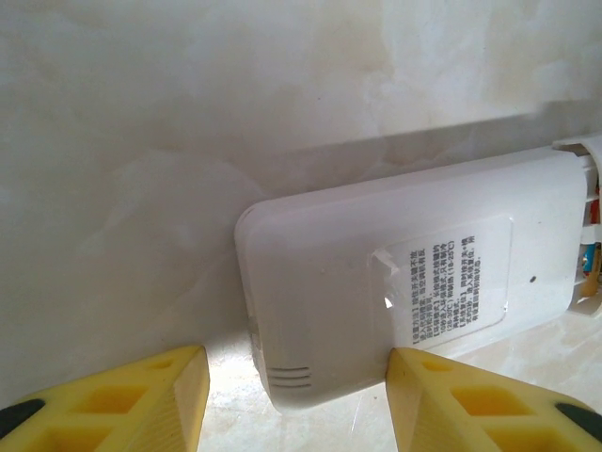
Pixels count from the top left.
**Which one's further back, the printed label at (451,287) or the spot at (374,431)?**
Between the printed label at (451,287) and the spot at (374,431), the one lying at greater depth is the spot at (374,431).

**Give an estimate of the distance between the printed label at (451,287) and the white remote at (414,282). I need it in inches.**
The 3D distance between the printed label at (451,287) and the white remote at (414,282) comes to 0.5 in.

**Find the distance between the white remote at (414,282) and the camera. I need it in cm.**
The depth of the white remote at (414,282) is 8.8 cm.

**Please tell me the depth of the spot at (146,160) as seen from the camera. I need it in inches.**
The spot at (146,160) is at a depth of 3.1 in.

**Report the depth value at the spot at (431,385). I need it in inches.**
The depth of the spot at (431,385) is 2.8 in.

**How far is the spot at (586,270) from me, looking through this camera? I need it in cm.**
Relative to the camera, the spot at (586,270) sits at a depth of 10.7 cm.

